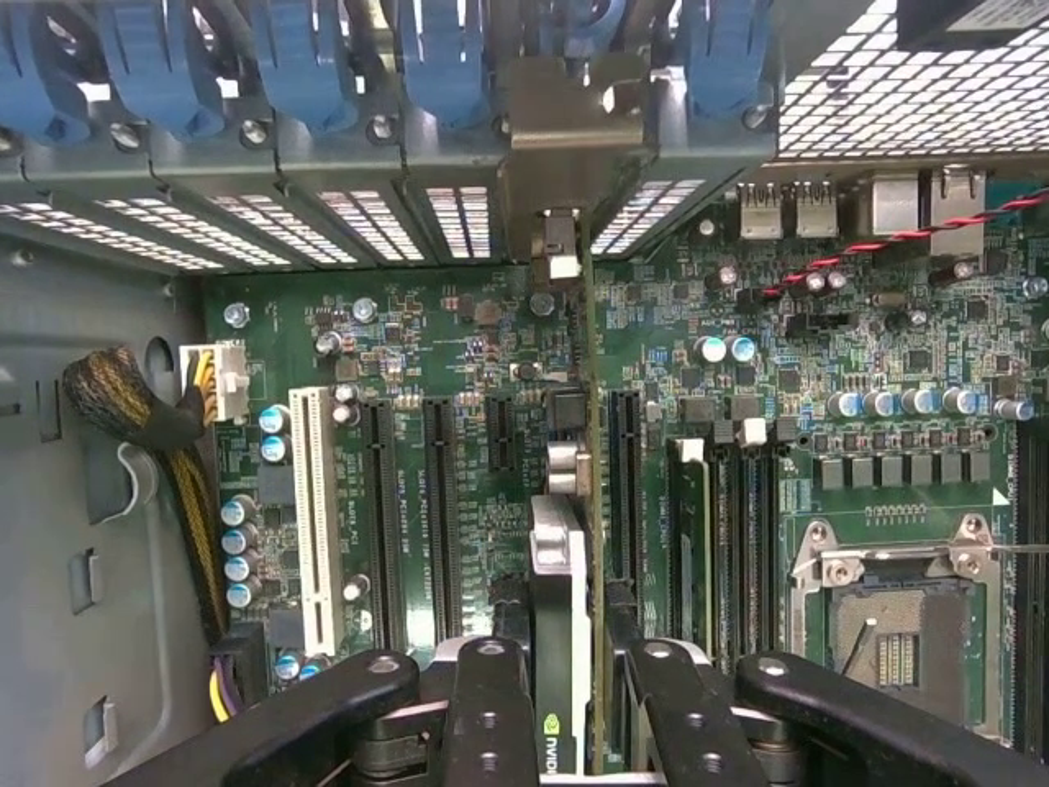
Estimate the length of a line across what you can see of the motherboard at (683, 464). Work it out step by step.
Real size: about 27.5 cm
Opposite edges: (218, 445), (1019, 479)
Size in the image = sqrt((1019 - 218)^2 + (479 - 445)^2) = 802 px
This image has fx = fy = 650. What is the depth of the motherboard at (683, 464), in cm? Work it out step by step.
Depth = focal length * real size / size in the image = 650 * 27.5 / 802 = 22.3 cm
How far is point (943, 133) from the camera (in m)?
0.162
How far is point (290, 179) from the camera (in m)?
0.109
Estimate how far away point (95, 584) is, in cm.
15.9
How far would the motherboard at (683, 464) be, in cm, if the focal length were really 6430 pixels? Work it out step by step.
Depth = focal length * real size / size in the image = 6430 * 27.5 / 802 = 220.5 cm
